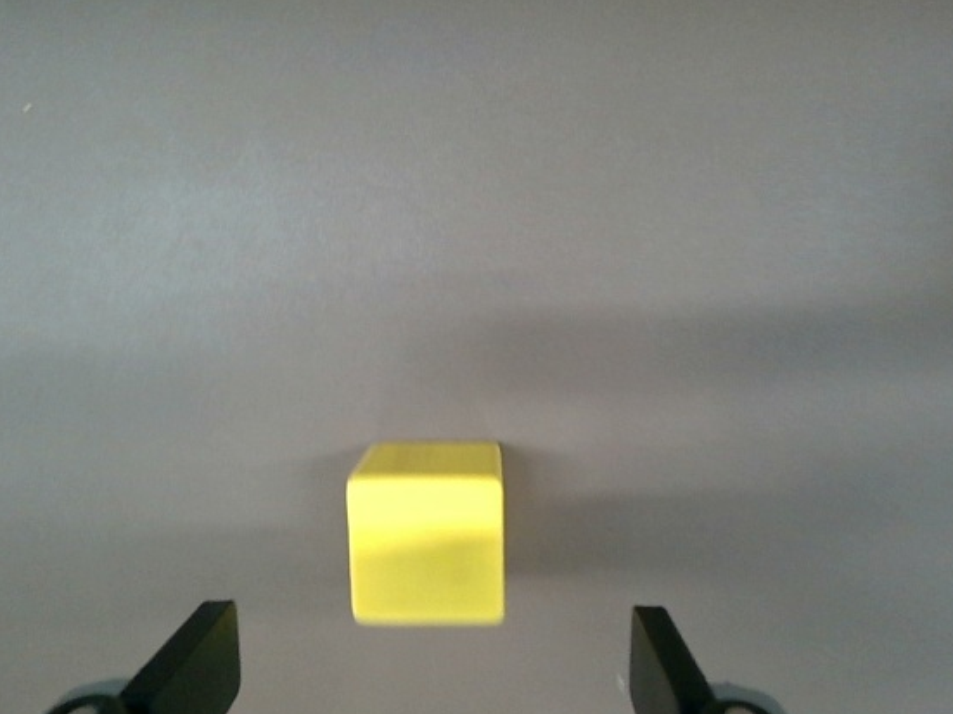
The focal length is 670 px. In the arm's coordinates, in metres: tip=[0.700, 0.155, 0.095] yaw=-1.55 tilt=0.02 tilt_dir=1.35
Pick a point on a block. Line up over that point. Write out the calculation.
Block: pixel (426, 533)
Going straight down, the gripper lands at: (453, 549)
Gap right in the image ≈ -0.009 m
Gap up in the image ≈ 0.005 m
Image right, in the arm's axes = (cos(yaw), sin(yaw)) = (cos(-1.55), sin(-1.55)) = (0.021, -1.000)
Image up, in the arm's axes = (-sin(yaw), cos(yaw)) = (1.000, 0.021)
Move = gap right × image right + gap up × image up = -0.009 × (0.021, -1.000) + 0.005 × (1.000, 0.021) = (0.005, 0.009) m
New position = tip + move = (0.700, 0.155) + (0.005, 0.009) = (0.705, 0.164) m
Distance to move = √(0.005² + 0.009²) = 0.010 m
Lined up already (within 0.02 m)? 0.010 < 0.02, so yes
